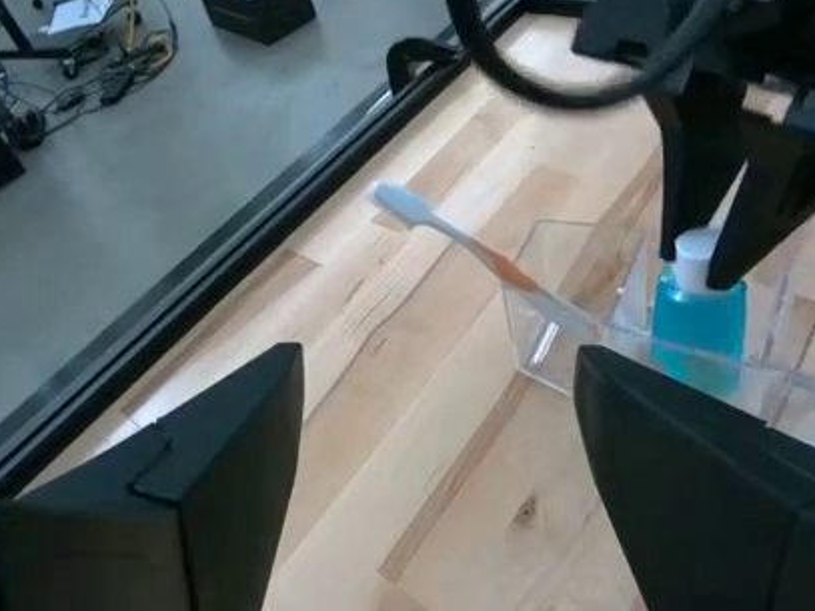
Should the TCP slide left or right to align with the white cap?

Right.

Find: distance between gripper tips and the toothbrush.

18.9 cm.

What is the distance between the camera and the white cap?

28.1 cm.

